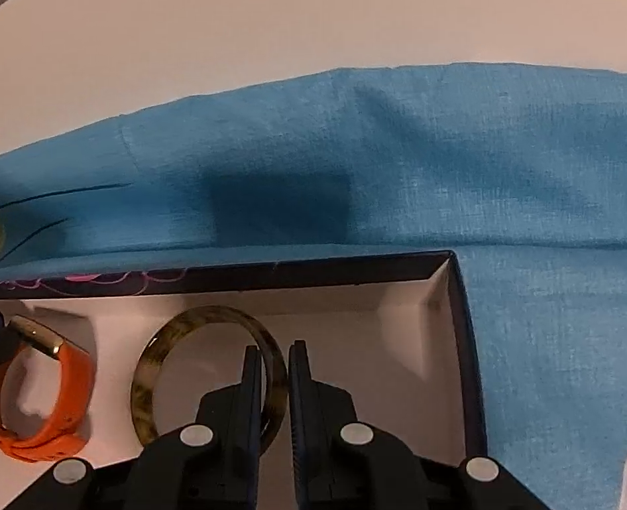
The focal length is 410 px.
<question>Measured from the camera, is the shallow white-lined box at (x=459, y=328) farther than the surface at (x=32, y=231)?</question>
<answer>Nope.</answer>
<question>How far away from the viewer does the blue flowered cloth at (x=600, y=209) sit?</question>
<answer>It's 0.172 m away.</answer>
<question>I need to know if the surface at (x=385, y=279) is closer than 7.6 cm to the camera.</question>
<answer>Nope.</answer>
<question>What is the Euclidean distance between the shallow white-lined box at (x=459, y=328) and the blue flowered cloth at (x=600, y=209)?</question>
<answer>Straight line: 0.129 m.</answer>
